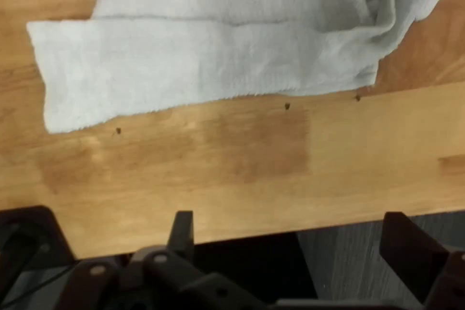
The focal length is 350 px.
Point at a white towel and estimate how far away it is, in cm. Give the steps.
Pixel: (162, 54)
Opposite edges: (40, 72), (427, 14)
Span in the image = √((427 - 40)² + (72 - 14)²) = 391 px
True span ≈ 31.3 cm
Distance from the camera = focal length × true span / span in the image = 350 × 31.3 / 391 = 28.0 cm
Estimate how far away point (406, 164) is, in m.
0.355
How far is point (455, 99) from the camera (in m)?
0.320
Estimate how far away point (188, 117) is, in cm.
32.7
